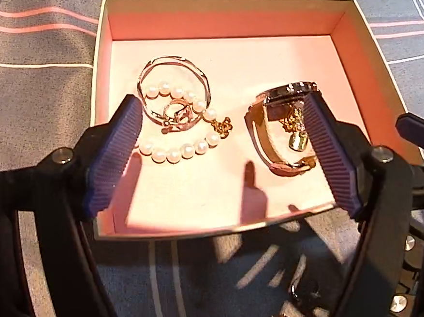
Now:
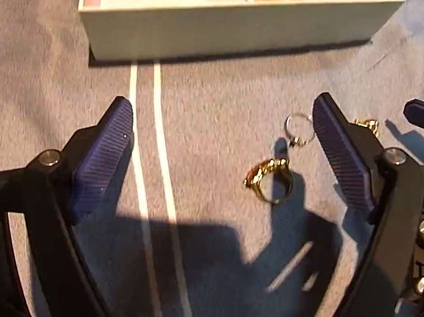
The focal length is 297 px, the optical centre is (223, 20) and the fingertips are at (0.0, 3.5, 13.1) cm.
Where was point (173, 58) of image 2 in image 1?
[191, 241]
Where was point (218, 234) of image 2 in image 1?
out of view
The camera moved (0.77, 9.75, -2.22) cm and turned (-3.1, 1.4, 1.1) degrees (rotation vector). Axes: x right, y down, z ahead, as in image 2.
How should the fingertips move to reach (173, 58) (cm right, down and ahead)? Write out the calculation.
Match in image 1: (191, 241)
Lens distortion: too large to triangulate
Depth by eye ≈ 16.9 cm
Right of the camera = (x - centre x) · depth / focal length = (173 - 223) · 16.9 / 297 = -2.8 cm
Down from the camera = (y - centre y) · depth / focal length = (58 - 20) · 16.9 / 297 = 2.2 cm
From the fingertips = (right, down, depth) - fingertips = (-2.8, 2.2, 16.9) - (0.0, 3.5, 13.1) = (-2.8, -1.3, 3.8) cm
Between the fingers? no
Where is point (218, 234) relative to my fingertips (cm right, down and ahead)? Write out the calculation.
Match in image 1: out of view, so can't triangulate
Depth by eye ≈ 11.3 cm
Right of the camera ≈ -0.3 cm
Down from the camera ≈ 10.1 cm
From the fingertips = (right, down, depth) - fingertips = (-0.3, 10.1, 11.3) - (0.0, 3.5, 13.1) = (-0.3, 6.6, -1.8) cm
Between the fingers? no
